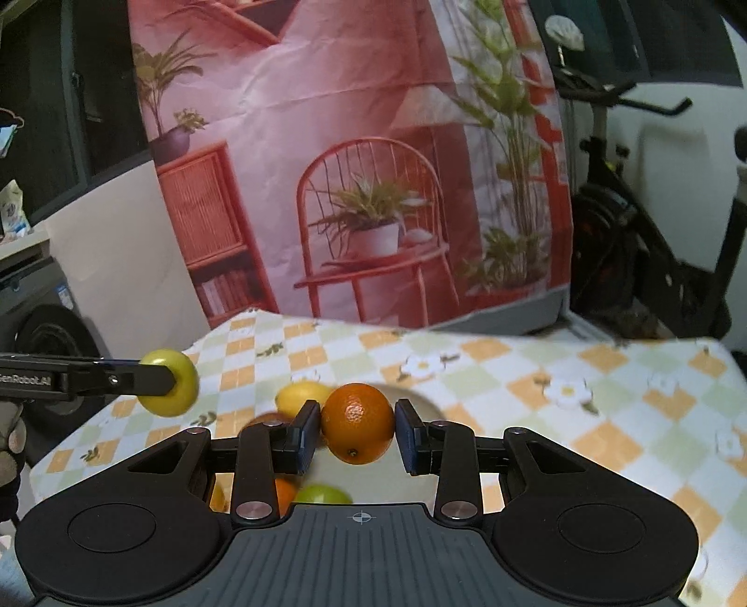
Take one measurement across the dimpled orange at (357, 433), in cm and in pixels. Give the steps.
Real size ≈ 3.4 cm
Edge pixels: (357, 383), (357, 465)
Apparent size = 465 - 383 = 82 px
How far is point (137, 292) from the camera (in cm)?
114.7
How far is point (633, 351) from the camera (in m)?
0.336
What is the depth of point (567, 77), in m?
0.800
